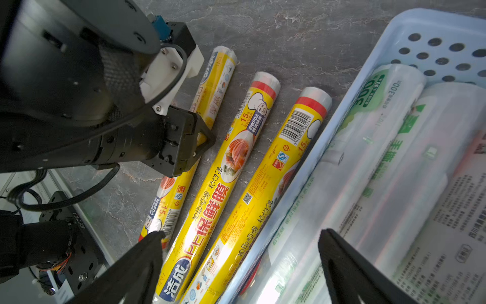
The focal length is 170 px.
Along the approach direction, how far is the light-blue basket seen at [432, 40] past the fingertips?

10.9 cm

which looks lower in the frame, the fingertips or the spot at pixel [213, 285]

the spot at pixel [213, 285]

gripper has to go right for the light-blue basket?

yes

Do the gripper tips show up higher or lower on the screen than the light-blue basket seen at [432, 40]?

lower

